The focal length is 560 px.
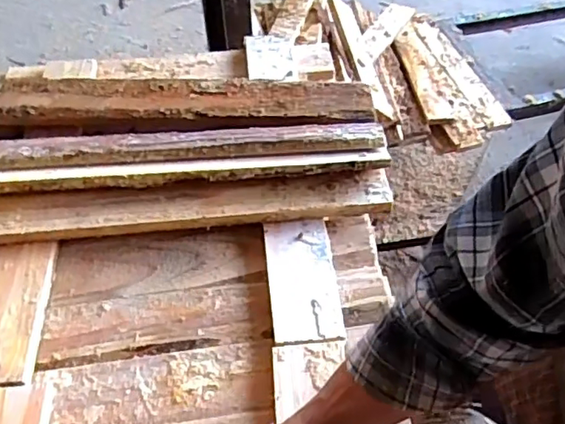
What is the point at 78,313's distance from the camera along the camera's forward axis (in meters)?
0.623

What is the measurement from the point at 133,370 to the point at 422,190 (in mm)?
1156

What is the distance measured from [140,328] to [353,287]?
0.235 metres

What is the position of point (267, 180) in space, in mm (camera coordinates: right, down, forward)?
(-18, -38, 669)

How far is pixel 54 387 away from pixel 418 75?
1.225m

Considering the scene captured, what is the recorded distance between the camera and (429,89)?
4.803 ft

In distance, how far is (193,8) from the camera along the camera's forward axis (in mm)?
2273

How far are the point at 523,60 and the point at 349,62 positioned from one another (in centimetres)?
104.1

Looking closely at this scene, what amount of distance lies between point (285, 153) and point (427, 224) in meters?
0.771

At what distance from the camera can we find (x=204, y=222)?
655 mm

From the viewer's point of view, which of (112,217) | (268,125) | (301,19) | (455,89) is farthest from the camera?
(455,89)

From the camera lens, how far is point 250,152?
67.9 cm

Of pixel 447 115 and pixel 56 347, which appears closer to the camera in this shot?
pixel 56 347

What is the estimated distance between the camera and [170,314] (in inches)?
24.39

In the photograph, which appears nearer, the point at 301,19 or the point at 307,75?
the point at 307,75

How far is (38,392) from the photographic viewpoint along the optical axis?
1.858 feet

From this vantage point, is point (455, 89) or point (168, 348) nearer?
point (168, 348)

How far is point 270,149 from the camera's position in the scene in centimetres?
67.5

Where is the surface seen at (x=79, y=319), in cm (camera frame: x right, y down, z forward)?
(-21.7, 11.4, 61.8)

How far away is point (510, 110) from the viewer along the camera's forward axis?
1.472 metres

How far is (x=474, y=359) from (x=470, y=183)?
4.266 feet

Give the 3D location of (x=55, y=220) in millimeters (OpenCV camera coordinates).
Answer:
(-259, 9, 654)

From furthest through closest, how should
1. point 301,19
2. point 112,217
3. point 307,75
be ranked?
point 301,19 > point 307,75 > point 112,217
